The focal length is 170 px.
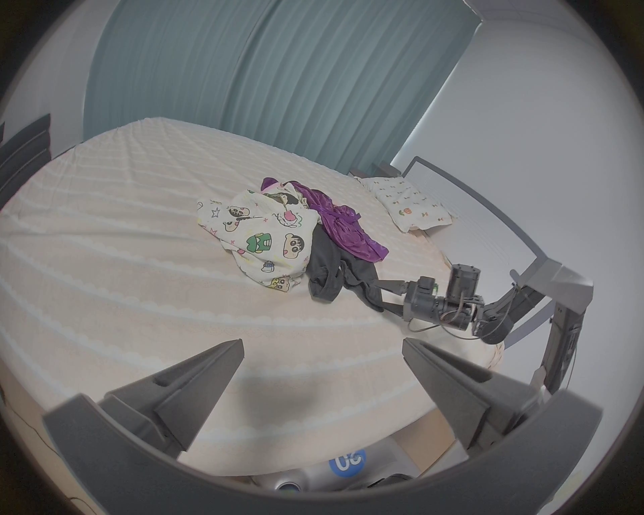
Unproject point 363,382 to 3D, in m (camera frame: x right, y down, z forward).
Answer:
(0.070, 0.208, 0.245)

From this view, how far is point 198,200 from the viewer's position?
0.341 m

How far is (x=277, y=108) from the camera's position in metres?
1.110

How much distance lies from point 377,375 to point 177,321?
0.331m

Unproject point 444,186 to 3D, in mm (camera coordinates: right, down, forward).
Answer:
(869, -501, 1011)

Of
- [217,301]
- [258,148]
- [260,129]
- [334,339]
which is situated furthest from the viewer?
[260,129]

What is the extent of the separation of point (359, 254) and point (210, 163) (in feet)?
1.972

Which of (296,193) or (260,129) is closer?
(296,193)

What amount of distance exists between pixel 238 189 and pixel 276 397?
51.3 cm

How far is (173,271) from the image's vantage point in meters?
0.227

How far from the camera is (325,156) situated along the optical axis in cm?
149.4

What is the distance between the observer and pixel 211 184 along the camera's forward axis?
16.81 inches

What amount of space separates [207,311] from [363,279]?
1.119 feet

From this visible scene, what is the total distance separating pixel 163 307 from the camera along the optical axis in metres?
0.186

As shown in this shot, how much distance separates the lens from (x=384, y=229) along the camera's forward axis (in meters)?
0.789

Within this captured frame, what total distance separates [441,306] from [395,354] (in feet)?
0.441

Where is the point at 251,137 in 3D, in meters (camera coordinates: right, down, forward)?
(-0.595, -1.017, 1.240)

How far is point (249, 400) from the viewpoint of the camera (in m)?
0.165

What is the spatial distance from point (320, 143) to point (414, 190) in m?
0.911

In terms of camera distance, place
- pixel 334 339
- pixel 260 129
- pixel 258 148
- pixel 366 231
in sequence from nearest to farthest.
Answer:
pixel 334 339 < pixel 366 231 < pixel 258 148 < pixel 260 129

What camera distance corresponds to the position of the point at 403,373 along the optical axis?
0.937 ft

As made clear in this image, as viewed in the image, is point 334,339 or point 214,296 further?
point 334,339

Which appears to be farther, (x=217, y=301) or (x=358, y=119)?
(x=358, y=119)
